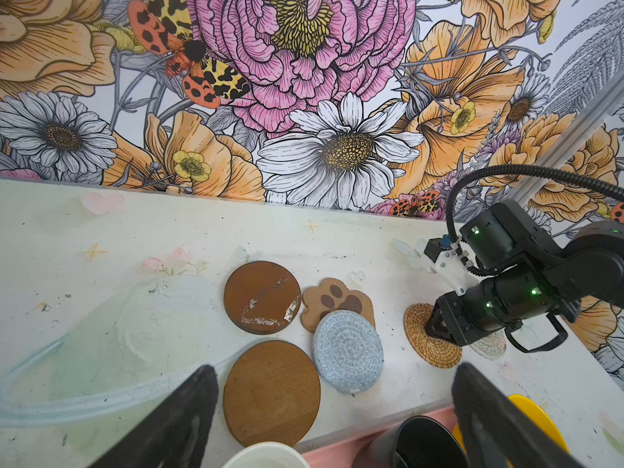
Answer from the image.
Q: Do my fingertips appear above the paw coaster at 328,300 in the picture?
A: No.
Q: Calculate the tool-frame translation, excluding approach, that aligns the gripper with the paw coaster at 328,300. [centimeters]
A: The gripper should go 0.9cm to the left and 19.8cm down.
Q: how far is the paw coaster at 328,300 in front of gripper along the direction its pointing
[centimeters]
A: The paw coaster at 328,300 is 27.1cm ahead.
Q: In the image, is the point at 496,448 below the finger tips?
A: Yes.
